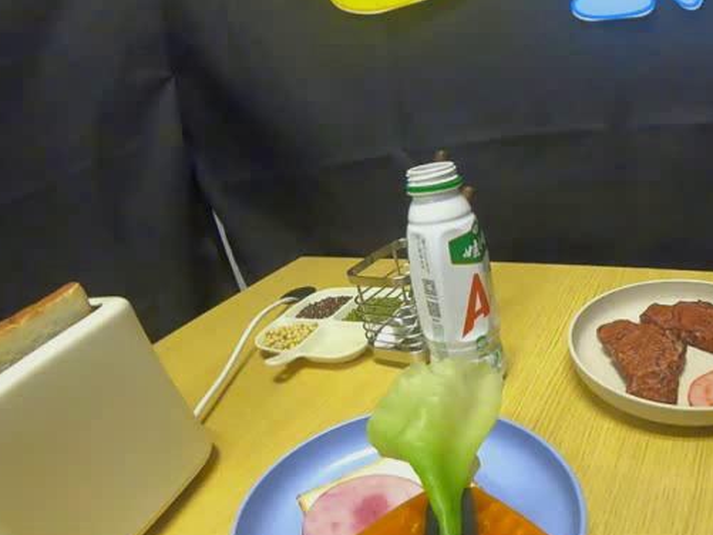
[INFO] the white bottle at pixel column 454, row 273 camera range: 0.327 m
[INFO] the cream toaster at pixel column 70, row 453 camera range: 0.237 m
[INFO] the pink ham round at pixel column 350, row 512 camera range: 0.236 m
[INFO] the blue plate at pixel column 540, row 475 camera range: 0.236 m
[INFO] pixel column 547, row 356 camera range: 0.390 m
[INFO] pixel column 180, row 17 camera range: 0.907 m
